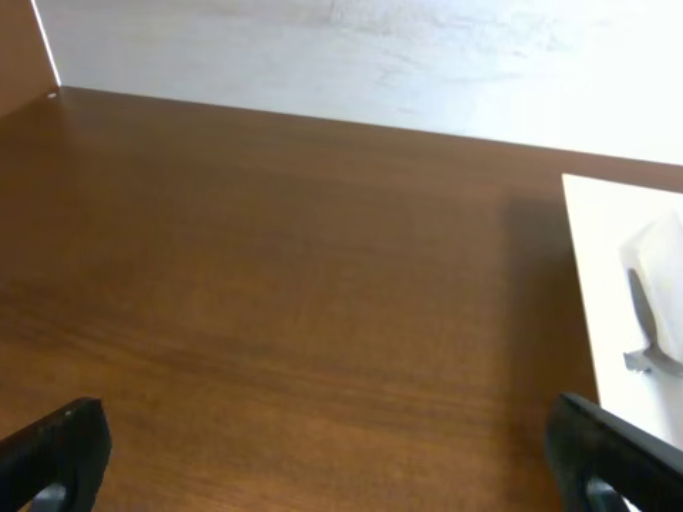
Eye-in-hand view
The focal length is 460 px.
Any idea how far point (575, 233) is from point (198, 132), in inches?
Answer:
That's roughly 17 in.
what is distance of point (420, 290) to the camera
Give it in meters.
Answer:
Around 0.38 m.
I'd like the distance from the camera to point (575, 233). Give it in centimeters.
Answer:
The camera is 37 cm from point (575, 233).
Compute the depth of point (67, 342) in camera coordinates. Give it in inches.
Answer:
Point (67, 342) sits about 13 in away.
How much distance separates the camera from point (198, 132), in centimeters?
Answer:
The camera is 57 cm from point (198, 132).
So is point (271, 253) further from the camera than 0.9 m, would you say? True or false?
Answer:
false
